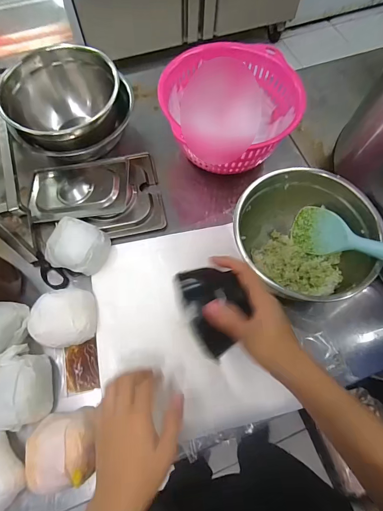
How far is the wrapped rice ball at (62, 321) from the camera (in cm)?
42.5
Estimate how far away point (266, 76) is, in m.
0.47
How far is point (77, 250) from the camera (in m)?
0.44
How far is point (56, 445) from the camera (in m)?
0.34
